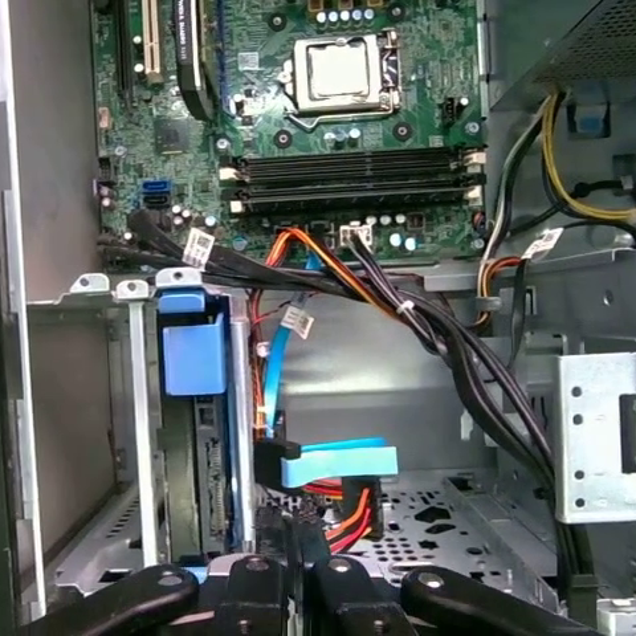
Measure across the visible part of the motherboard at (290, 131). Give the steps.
True span ≈ 24.2 cm
Endpoints: (98, 131), (482, 131)
Span in the image = 482 - 98 = 384 px
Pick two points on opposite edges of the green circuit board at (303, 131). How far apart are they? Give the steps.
True span ≈ 24.1 cm
Endpoints: (98, 131), (481, 131)
Span in the image = 481 - 98 = 383 px
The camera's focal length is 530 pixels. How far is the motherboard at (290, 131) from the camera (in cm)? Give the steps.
Depth = focal length * true span / span in the image = 530 * 24.2 / 384 = 33.4 cm
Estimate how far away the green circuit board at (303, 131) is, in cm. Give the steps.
Depth = focal length * true span / span in the image = 530 * 24.1 / 383 = 33.3 cm
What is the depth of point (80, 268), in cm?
29.6
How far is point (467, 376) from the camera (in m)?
0.238
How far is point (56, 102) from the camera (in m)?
0.274
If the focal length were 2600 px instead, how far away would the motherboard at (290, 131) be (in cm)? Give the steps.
Depth = focal length * true span / span in the image = 2600 * 24.2 / 384 = 163.9 cm
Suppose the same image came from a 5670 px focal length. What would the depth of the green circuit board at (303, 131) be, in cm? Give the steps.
Depth = focal length * true span / span in the image = 5670 * 24.1 / 383 = 356.8 cm
